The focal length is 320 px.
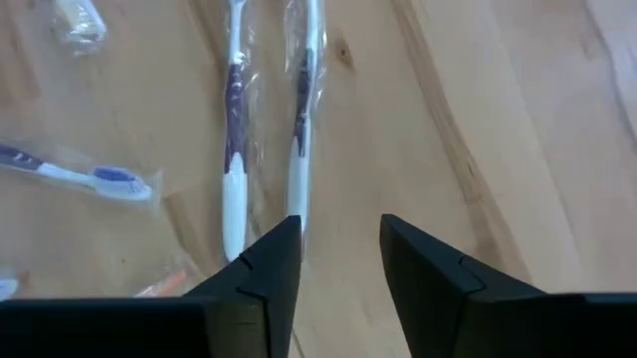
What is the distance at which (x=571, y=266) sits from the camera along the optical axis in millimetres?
189

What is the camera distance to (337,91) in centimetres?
18.7

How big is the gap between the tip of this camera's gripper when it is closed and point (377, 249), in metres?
0.086

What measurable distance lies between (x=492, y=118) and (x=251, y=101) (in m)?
0.141

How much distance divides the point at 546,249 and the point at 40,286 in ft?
0.973

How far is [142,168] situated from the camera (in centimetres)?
18.6

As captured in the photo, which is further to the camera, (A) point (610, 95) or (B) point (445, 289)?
(A) point (610, 95)

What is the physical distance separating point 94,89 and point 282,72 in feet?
0.359

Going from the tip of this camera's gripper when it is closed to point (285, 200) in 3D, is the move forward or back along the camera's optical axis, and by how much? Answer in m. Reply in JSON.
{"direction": "forward", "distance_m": 0.078}

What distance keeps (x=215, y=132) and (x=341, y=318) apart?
131 millimetres

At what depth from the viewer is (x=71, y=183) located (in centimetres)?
18.4

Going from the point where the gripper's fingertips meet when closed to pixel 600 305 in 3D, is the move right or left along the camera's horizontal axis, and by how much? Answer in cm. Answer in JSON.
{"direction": "right", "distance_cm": 2.1}

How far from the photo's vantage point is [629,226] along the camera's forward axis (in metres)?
0.189

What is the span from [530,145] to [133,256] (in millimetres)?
241

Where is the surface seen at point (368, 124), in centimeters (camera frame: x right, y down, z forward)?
(3.0, -3.0, 18.8)

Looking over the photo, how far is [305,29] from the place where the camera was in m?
0.187

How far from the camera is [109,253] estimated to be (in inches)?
7.31

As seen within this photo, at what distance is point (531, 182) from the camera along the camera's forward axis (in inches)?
7.43

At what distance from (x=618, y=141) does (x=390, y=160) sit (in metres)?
0.136

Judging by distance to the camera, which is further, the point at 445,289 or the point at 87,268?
the point at 87,268

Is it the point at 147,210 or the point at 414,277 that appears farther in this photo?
the point at 147,210

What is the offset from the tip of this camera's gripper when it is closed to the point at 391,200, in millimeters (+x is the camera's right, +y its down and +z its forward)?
(33, -4, 79)

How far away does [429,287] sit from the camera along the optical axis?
7.1 cm

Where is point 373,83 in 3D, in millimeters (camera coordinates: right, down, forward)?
(33, -54, 188)

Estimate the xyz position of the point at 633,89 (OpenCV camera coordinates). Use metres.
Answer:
(0.187, -0.051, 0.189)
